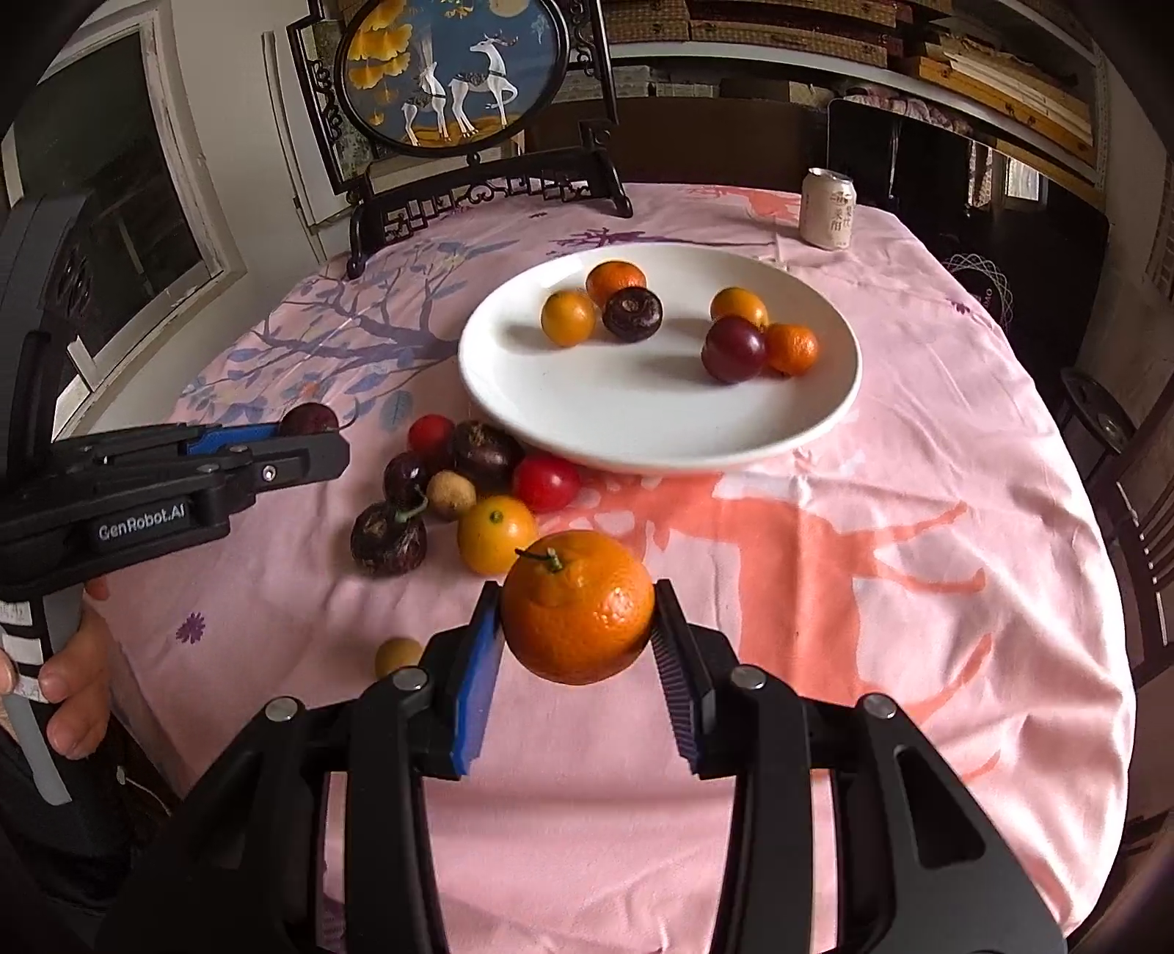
Question: Does a 20mm opening suffice to grasp the orange across its width?
Answer: No.

Question: The orange or the white plate, which one's closer?
Answer: The orange, it seems.

Question: Could you tell me how far apart the orange seen at (578, 606) and the white plate seen at (661, 426) really are?
Answer: I get 163mm.

